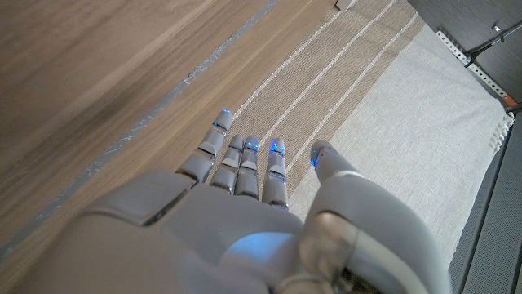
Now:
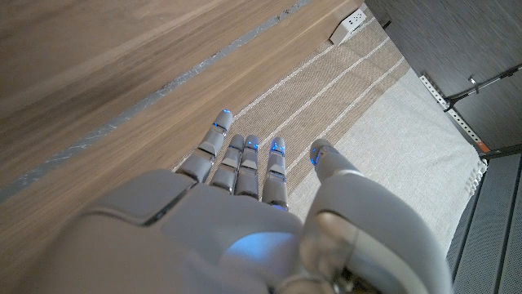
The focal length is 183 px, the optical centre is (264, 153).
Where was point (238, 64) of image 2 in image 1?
[251, 45]
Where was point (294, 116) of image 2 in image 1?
[306, 91]
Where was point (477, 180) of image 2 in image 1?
[503, 135]
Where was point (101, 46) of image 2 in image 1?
[142, 41]
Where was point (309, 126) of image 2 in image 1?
[322, 99]
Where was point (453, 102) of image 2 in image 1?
[475, 56]
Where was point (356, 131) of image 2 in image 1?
[371, 99]
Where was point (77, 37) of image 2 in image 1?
[124, 36]
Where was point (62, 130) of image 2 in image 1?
[114, 124]
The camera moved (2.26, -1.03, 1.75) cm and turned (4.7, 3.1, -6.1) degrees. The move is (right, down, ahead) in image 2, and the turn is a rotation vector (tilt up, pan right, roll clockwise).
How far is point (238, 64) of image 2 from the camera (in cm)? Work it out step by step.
Match in image 1: (251, 45)
Lens distortion: small, but non-square pixels can throw off triangulation
Depth: about 33.2 cm
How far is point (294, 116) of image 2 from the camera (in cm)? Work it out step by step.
Match in image 1: (306, 91)
Lens distortion: small
Without the rotation = (306, 91) rotated by (-4.7, -3.1, 6.1) degrees = (300, 112)
Parallax in x = 300 - 294 = 6 px, too small to triangulate
Depth: about 60.4 cm
